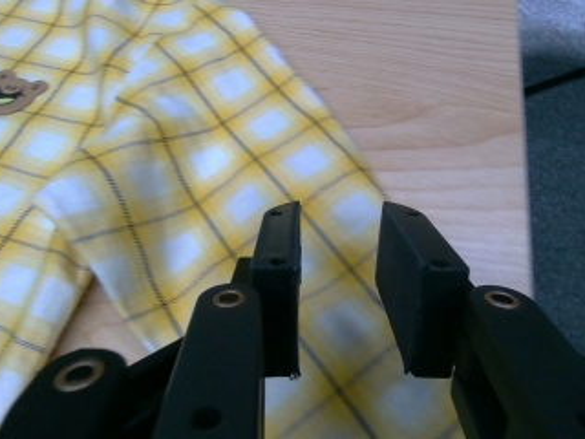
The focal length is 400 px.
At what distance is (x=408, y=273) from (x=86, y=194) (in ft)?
0.399

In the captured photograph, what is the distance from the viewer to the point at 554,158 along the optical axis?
0.989 meters

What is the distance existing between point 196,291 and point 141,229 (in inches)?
1.31

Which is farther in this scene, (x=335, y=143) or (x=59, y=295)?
(x=335, y=143)

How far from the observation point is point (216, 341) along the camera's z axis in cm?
6.1

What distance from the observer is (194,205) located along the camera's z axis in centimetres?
15.8

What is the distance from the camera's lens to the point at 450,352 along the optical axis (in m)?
0.078

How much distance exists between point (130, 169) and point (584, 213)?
1.062m

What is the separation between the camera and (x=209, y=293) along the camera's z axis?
0.239 ft

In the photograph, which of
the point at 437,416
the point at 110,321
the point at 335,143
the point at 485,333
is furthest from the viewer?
the point at 335,143

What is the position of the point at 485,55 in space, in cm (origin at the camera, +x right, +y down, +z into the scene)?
(9.4, -8.0, 19.1)

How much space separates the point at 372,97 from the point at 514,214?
7.9 cm

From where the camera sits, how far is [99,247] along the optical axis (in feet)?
0.471

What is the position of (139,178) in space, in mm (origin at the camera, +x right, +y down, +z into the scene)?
(-61, -16, 160)

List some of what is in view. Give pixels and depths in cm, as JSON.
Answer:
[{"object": "sleeve cloth", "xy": [216, 165], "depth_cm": 16.7}]

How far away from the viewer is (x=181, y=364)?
0.056 m

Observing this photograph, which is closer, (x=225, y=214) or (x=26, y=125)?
(x=225, y=214)

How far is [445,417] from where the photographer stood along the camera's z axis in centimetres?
11.7
